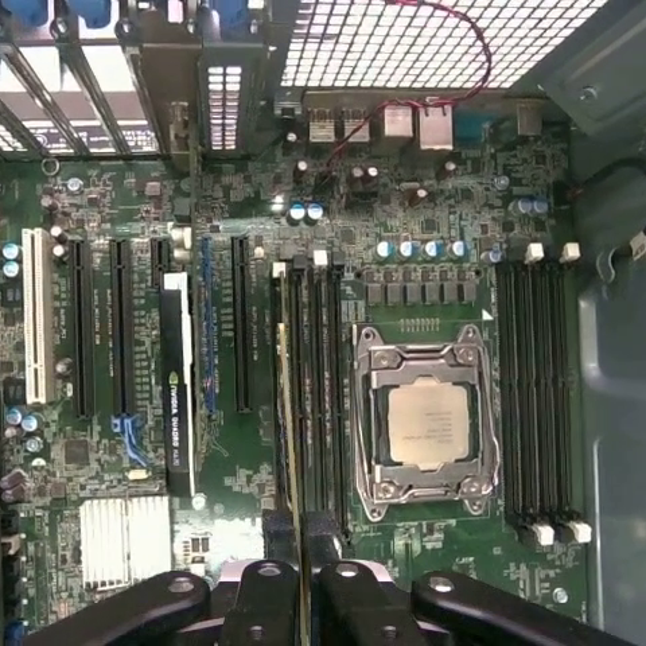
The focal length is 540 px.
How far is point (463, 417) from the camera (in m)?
0.281
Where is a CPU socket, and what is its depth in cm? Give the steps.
Location: (424, 421)
Opposite edges: (351, 424), (491, 415)
Span in the image = √((491 − 351)² + (424 − 415)²) = 140 px
Actual span ≈ 7.7 cm
Distance = focal length × actual span ÷ span in the image = 540 × 7.7 ÷ 140 = 29.7 cm
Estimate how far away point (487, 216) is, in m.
0.292
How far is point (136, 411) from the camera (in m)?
0.273
